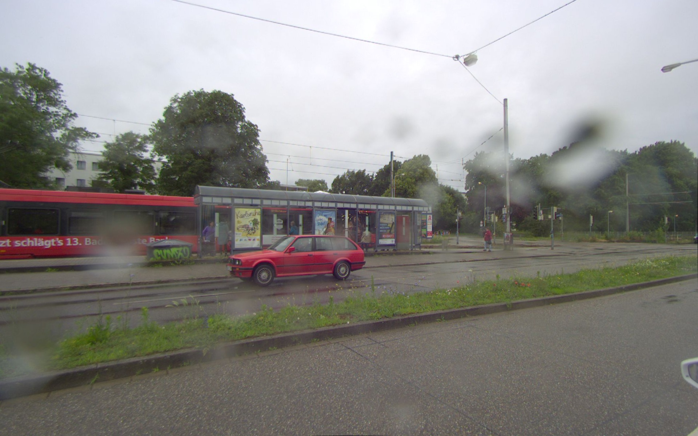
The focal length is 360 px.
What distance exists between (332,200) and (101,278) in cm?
1046

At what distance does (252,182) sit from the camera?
151ft

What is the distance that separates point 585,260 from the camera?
11.3 m

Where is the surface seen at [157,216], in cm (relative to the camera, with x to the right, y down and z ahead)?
(-1039, -23, 1916)

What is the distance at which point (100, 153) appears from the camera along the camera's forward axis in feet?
197

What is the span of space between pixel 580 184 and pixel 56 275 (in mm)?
74263

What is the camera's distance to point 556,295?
7.16m

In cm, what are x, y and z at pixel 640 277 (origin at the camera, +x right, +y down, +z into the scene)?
(753, 142, 934)

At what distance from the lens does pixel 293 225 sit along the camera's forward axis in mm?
17814

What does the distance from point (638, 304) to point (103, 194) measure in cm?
2120

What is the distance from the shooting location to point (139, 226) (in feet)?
61.5

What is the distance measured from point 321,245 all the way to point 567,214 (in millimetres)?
67663

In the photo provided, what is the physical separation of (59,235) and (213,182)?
27.6 metres

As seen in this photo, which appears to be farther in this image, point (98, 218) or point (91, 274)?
point (98, 218)

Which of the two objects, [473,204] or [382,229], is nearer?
[382,229]

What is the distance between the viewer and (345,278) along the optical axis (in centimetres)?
1121

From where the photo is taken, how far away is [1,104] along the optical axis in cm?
3160

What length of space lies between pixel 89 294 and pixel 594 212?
74301mm

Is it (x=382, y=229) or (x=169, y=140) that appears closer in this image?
(x=382, y=229)

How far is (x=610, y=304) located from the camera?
6.69 m

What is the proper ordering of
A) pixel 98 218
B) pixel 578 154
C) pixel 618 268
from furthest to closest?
1. pixel 578 154
2. pixel 98 218
3. pixel 618 268

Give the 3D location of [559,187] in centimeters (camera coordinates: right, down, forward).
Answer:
(3934, -603, 6786)

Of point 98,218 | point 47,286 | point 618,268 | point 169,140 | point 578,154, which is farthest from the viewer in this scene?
point 578,154
